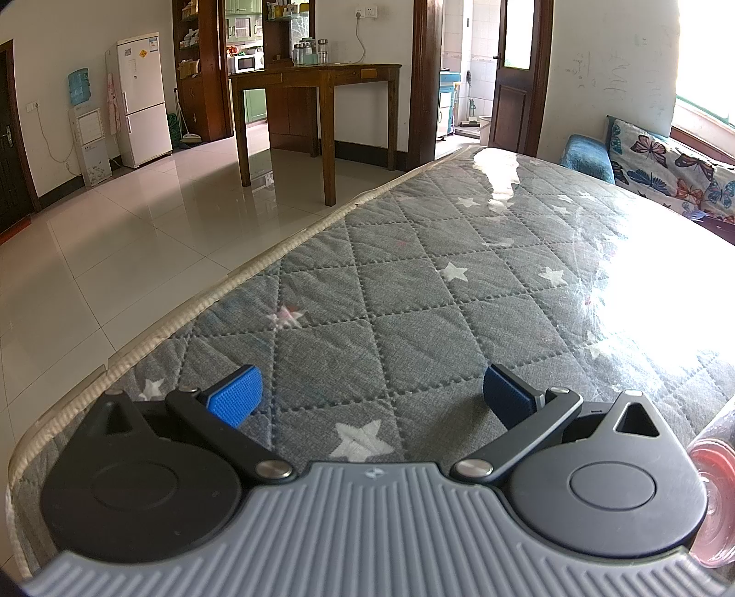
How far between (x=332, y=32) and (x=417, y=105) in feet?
3.14

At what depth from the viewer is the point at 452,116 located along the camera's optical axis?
3406mm

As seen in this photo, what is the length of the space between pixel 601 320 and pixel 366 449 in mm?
183

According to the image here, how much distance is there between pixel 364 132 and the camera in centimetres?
252.5

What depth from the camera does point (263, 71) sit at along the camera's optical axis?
171.6 cm

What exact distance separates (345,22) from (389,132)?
100.0 cm

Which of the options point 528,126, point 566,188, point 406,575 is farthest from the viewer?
point 528,126

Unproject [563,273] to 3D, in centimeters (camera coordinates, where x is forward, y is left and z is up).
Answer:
(25.0, -15.3, 1.3)

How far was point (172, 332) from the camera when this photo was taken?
0.19 meters

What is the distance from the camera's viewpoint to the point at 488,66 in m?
3.35

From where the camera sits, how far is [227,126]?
3504mm

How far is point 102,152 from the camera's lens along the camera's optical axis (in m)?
2.67

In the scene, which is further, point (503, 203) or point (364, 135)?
point (364, 135)

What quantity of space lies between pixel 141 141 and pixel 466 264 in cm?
403.3

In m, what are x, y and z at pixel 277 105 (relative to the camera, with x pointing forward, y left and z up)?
(2.773, 0.905, 1.701)

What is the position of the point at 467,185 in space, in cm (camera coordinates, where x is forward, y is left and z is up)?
(39.2, -11.2, 12.6)

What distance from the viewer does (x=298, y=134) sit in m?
2.82

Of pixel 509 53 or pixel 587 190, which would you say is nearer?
pixel 587 190

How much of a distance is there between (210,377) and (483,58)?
4.52m

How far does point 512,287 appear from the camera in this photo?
0.764 feet

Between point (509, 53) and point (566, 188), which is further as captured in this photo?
point (509, 53)

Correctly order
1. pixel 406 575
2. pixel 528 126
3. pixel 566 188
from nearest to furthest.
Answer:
pixel 406 575
pixel 566 188
pixel 528 126

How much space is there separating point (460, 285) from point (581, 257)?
135mm
